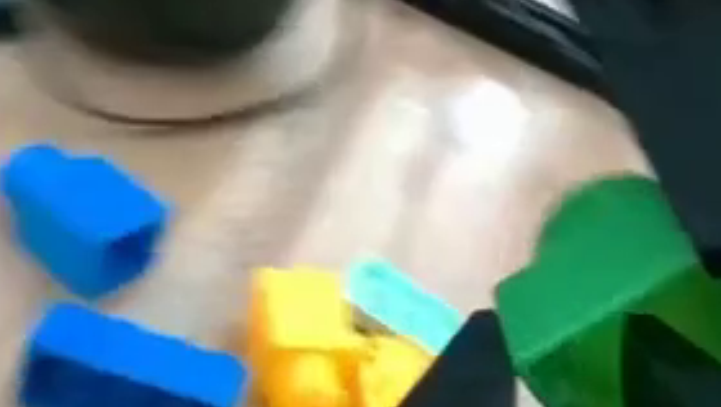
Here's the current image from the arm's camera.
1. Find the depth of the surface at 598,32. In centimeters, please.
9.7 centimeters
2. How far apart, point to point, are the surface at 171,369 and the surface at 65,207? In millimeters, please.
71 millimeters
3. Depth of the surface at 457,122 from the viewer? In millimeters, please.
473 millimeters
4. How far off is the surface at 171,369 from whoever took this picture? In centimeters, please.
25.8 centimeters
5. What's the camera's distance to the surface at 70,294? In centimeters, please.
30.1 centimeters
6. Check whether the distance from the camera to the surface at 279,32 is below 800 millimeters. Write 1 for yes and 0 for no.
1
